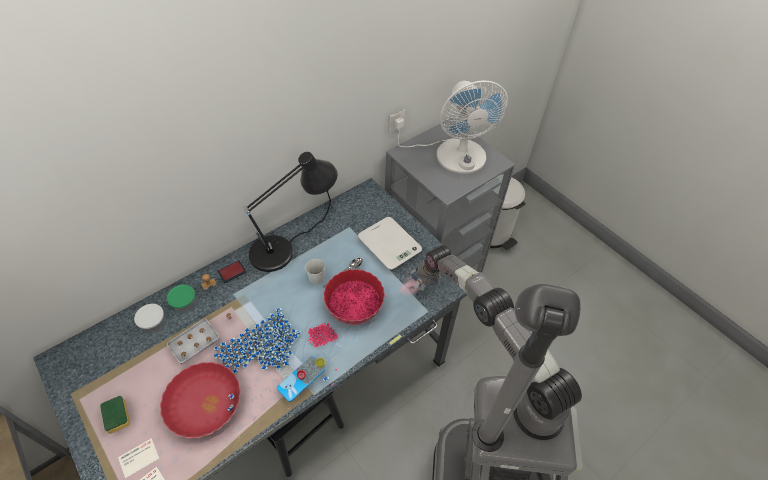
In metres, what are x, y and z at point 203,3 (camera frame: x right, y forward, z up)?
(-0.466, 1.322, 0.611)

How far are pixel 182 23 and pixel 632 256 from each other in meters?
2.589

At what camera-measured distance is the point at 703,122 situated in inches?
88.51

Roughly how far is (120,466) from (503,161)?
175.3 centimetres

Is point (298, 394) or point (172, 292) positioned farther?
point (172, 292)

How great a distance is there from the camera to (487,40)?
7.145 feet

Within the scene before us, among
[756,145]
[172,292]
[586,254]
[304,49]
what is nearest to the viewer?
[304,49]

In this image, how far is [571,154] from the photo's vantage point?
2.932 meters

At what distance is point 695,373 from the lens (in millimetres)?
2533

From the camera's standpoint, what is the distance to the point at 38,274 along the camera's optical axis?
1.528m

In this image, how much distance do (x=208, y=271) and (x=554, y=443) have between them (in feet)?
4.362

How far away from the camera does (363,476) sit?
7.229ft

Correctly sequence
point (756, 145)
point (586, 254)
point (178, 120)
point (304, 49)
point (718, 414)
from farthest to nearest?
point (586, 254) → point (718, 414) → point (756, 145) → point (304, 49) → point (178, 120)

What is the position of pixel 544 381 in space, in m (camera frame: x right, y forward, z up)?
(0.420, 1.339, -0.370)

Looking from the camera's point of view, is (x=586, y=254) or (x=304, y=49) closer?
(x=304, y=49)

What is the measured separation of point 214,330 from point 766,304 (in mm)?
2480

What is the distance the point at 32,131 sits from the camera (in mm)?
1259

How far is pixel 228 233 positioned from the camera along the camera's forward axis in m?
1.933

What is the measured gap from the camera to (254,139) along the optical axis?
5.642 ft

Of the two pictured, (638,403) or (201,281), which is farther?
(638,403)

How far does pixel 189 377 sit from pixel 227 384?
128 millimetres

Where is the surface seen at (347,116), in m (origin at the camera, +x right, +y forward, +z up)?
(-0.138, 1.934, 0.466)

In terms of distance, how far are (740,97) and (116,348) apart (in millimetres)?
2563
